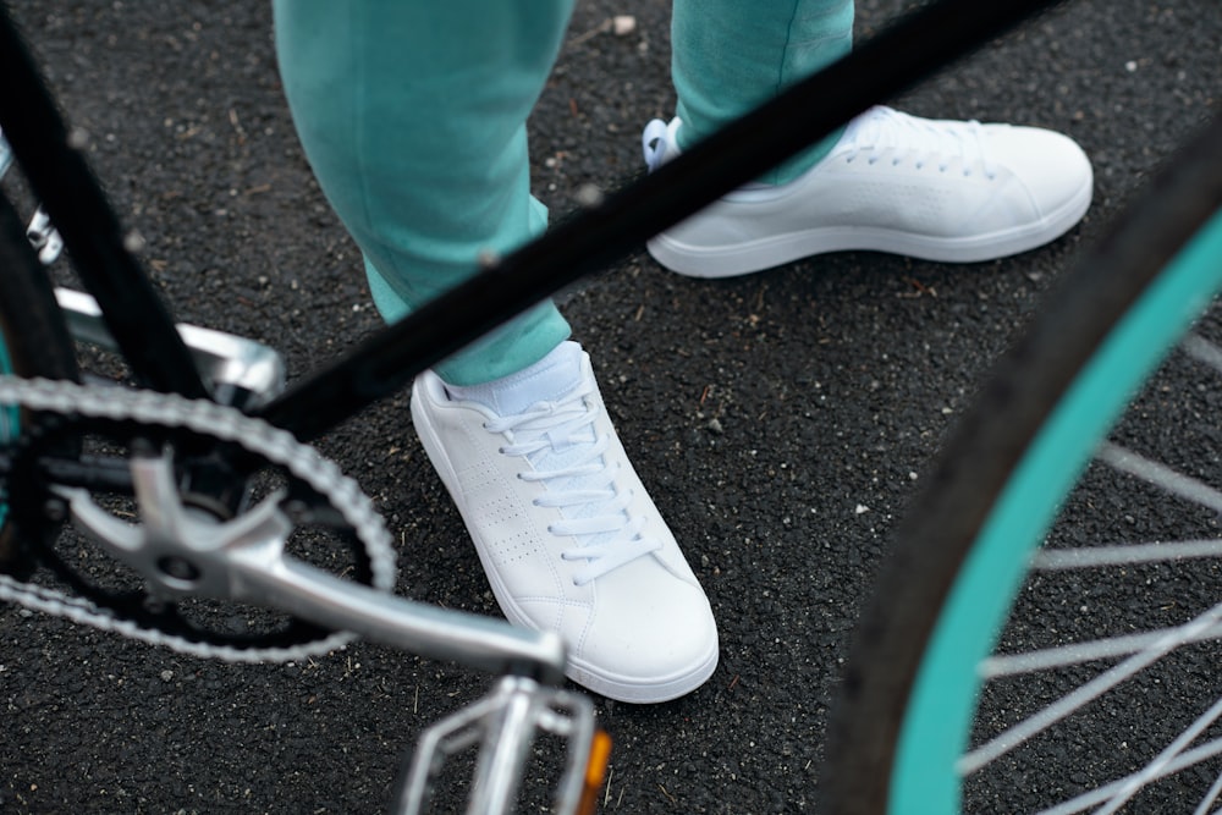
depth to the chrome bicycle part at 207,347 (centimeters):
79.8
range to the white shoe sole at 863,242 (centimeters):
114.0
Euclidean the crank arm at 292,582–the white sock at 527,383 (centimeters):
24.0
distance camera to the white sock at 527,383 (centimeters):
96.6
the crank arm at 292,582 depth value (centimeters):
76.2
